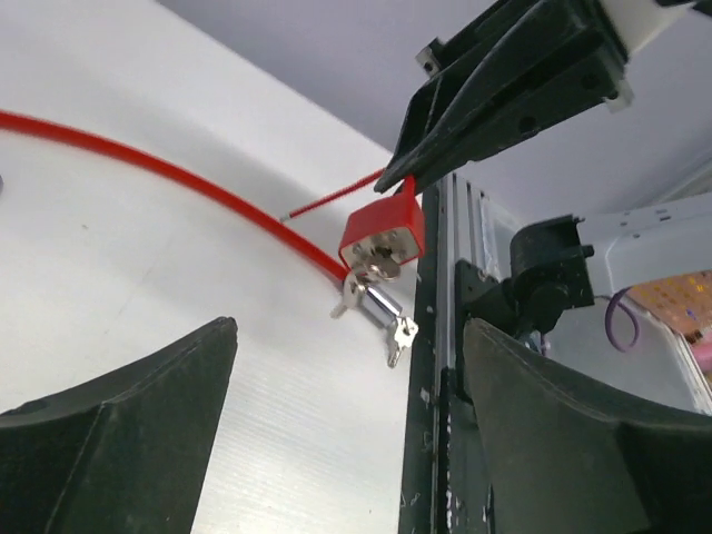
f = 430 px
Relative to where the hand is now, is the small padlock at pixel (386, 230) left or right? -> Right.
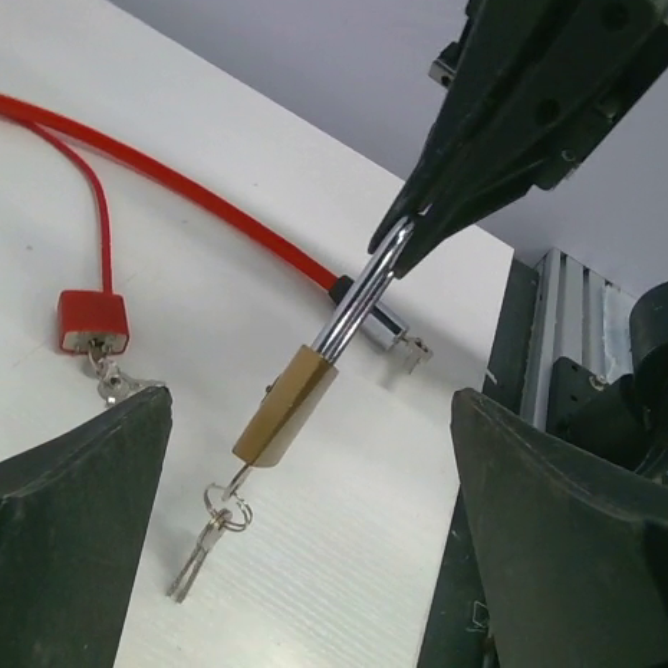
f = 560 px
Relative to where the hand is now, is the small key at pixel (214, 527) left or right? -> Left.
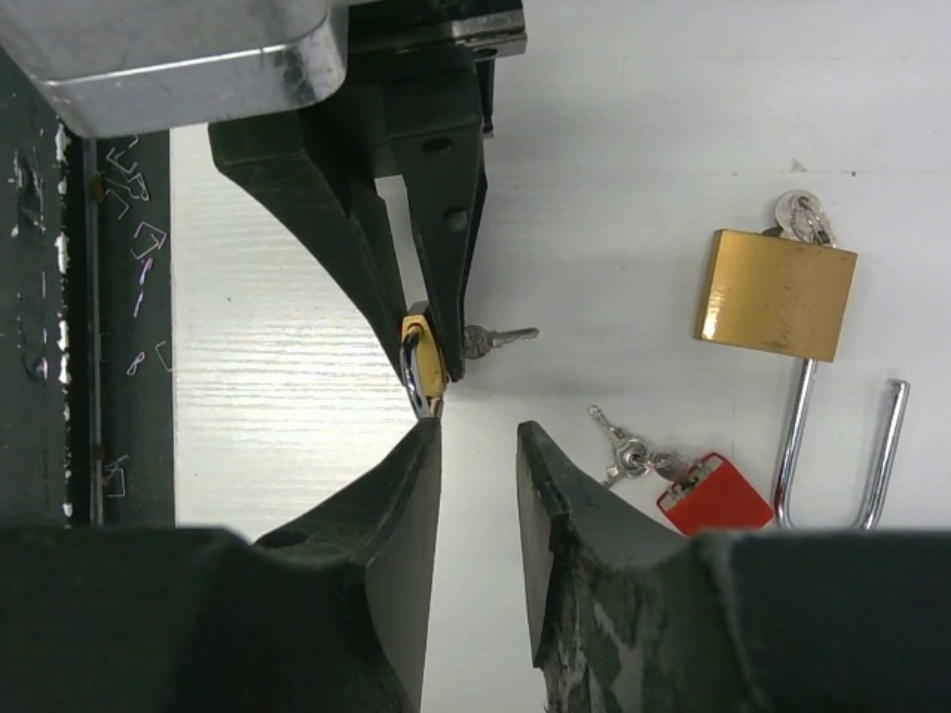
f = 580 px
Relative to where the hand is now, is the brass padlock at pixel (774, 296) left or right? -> Right.
